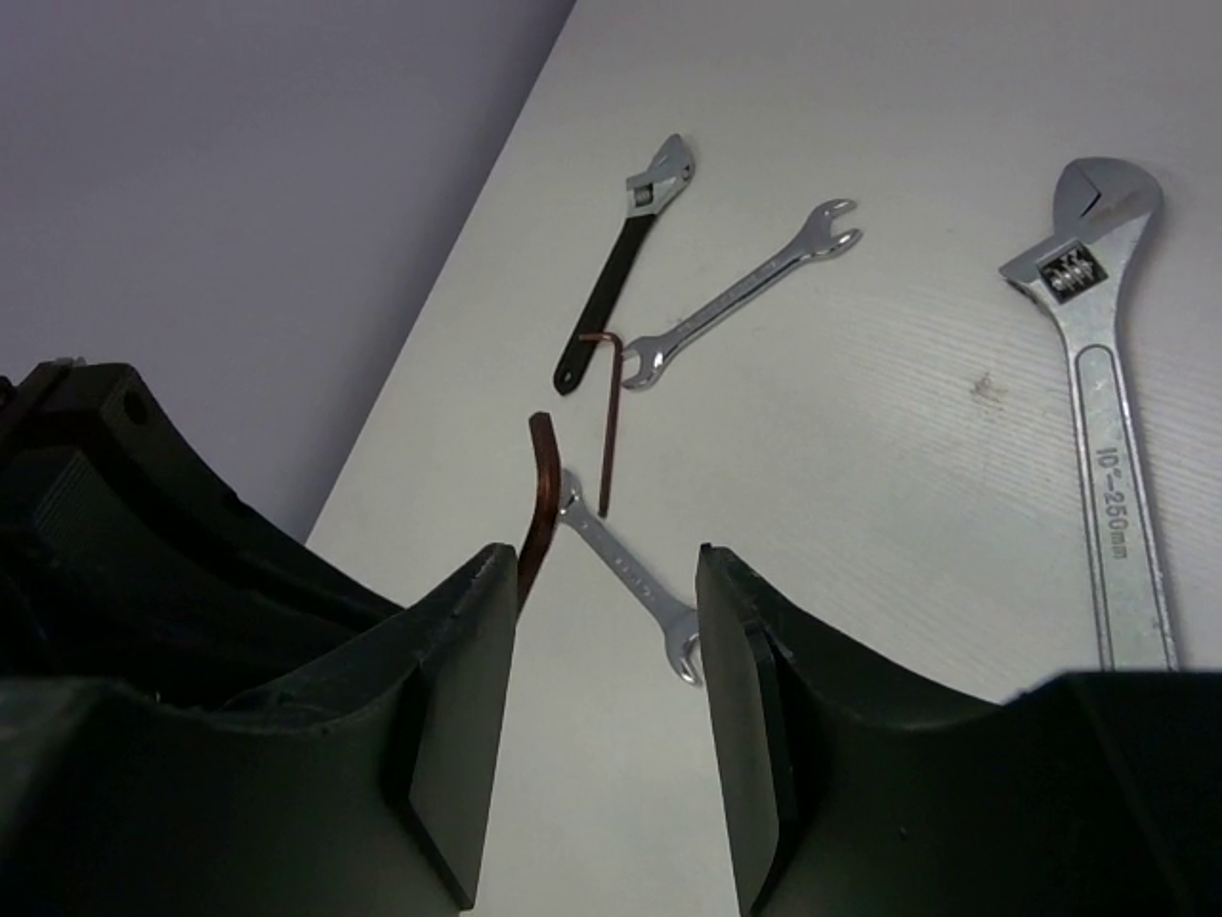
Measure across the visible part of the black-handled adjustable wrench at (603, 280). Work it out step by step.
Real size ≈ 17.6 cm
Opposite edges: (555, 369), (681, 139)
Size in the image = √((681 − 555)² + (369 − 139)²) = 262 px
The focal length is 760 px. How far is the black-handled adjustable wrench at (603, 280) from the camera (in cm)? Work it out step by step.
Depth = focal length × real size / size in the image = 760 × 17.6 / 262 = 51.1 cm
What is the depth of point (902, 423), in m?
0.364
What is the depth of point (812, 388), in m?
0.400
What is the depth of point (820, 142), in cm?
44.0
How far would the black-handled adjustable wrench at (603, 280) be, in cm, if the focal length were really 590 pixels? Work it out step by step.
Depth = focal length × real size / size in the image = 590 × 17.6 / 262 = 39.6 cm
